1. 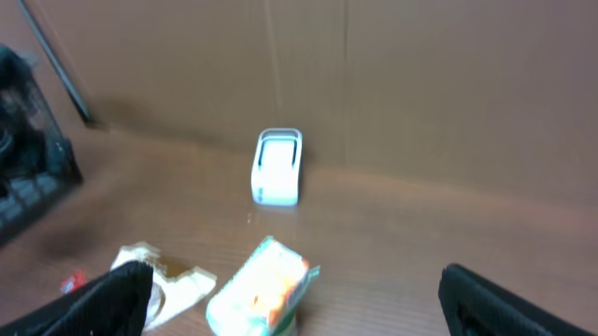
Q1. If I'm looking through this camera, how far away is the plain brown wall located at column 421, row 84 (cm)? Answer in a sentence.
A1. It's 49.9 cm away.

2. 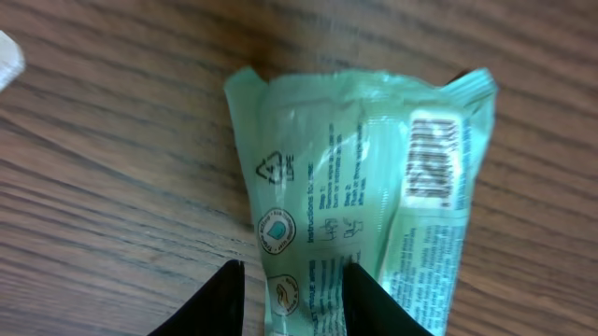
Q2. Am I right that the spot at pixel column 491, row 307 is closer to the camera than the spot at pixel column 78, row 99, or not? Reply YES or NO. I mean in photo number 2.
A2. NO

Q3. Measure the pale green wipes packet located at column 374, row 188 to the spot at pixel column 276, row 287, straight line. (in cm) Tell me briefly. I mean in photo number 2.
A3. Somewhere around 4.3 cm.

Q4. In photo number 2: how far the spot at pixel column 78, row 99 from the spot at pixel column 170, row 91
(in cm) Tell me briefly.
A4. 2.7 cm

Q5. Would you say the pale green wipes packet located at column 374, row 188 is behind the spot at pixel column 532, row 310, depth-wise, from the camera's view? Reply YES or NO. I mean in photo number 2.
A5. NO

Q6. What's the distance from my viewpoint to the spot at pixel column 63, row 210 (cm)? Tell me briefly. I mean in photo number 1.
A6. Roughly 63.0 cm.

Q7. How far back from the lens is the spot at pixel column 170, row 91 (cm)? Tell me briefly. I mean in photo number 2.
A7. Approximately 9.3 cm.

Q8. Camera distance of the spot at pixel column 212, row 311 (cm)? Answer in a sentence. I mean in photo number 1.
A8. The depth is 31.6 cm.

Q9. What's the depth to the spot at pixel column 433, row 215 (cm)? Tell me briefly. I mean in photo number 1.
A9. Depth: 52.8 cm.

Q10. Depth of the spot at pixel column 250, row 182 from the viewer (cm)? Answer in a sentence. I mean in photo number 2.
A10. It's about 9.0 cm away.

